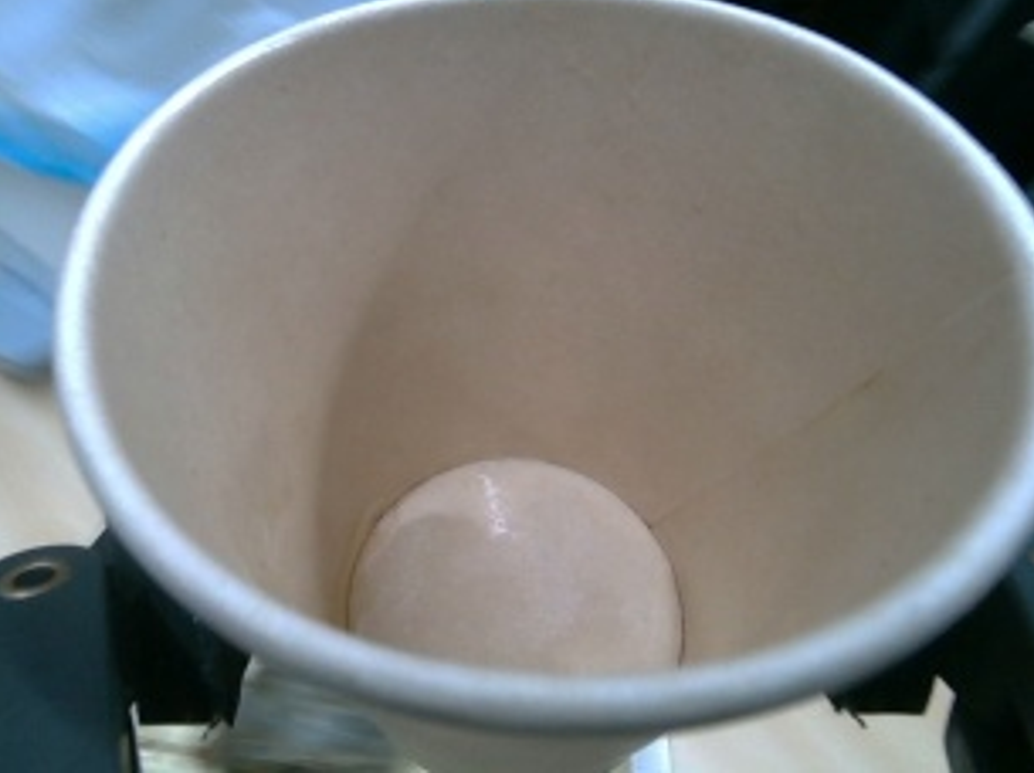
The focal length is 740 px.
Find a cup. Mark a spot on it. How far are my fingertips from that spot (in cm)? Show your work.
Where the fingertips would meet: at (501, 408), depth ~ 11.2 cm
Cup: at (574, 300), depth ~ 12.5 cm
Forward = object depth - fingertip depth = 12.5 - 11.2 = 1.3 cm
Right of the fingertips ~ 1.3 cm
Down from the fingertips ~ -1.8 cm
Total distance = sqrt(forward**2 + right**2 + down**2) = sqrt(1.3**2 + 1.3**2 + (-1.8)**2) = 2.6 cm
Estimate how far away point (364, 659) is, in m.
0.04
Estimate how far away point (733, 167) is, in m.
0.09
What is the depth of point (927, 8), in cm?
136.1
